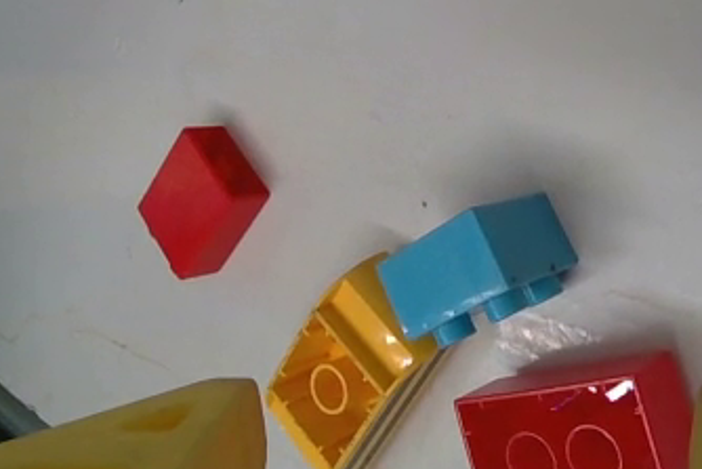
Tell me whether the small red brick @ [202, 200] needs to go down or up in the image to reach the yellow-orange brick @ [335, 396]. down
Without touching the camera, which way should the small red brick @ [202, 200] be moved sideways so that it's centred horizontally in the frame? right
Is the width of the blue brick @ [473, 272] larger than 10 mm? Write 1 for yes and 0 for no. 1
Given that the blue brick @ [473, 272] won't move, must the yellow-orange brick @ [335, 396] go left or right to reach it? right
Image-space vertical direction needed to move the blue brick @ [473, 272] onto the yellow-orange brick @ [335, 396]: up or down? down
